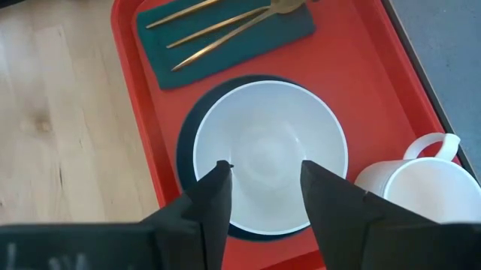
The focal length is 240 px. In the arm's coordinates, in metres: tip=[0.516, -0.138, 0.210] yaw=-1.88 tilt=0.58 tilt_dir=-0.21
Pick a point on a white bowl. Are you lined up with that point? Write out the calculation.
White bowl: pixel (270, 151)
Going straight down, the gripper lands at: (257, 183)
Error right in the picture ≈ 0.017 m
Error up in the picture ≈ 0.038 m
Picture right, in the arm's axes = (cos(yaw), sin(yaw)) = (cos(-1.88), sin(-1.88)) = (-0.304, -0.953)
Picture up, in the arm's axes = (-sin(yaw), cos(yaw)) = (0.953, -0.304)
Move = error right × picture right + error up × picture up = 0.017 × (-0.304, -0.953) + 0.038 × (0.953, -0.304) = (0.031, -0.028) m
Target = tip + move = (0.516, -0.138) + (0.031, -0.028) = (0.547, -0.166) m
Distance to move = √(0.031² + (-0.028)²) = 0.042 m
Lined up (within 0.02 m)? 0.042 ≥ 0.02, so no
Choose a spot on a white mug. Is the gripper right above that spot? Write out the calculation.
White mug: pixel (425, 188)
Going straight down, the gripper lands at: (257, 183)
Error right in the picture ≈ 0.150 m
Error up in the picture ≈ -0.007 m
Picture right, in the arm's axes = (cos(yaw), sin(yaw)) = (cos(-1.88), sin(-1.88)) = (-0.304, -0.953)
Picture up, in the arm's axes = (-sin(yaw), cos(yaw)) = (0.953, -0.304)
Move = error right × picture right + error up × picture up = 0.150 × (-0.304, -0.953) + (-0.007) × (0.953, -0.304) = (-0.052, -0.141) m
Target = tip + move = (0.516, -0.138) + (-0.052, -0.141) = (0.464, -0.279) m
Distance to move = √((-0.052)² + (-0.141)²) = 0.150 m
Lined up (within 0.02 m)? 0.150 ≥ 0.02, so no
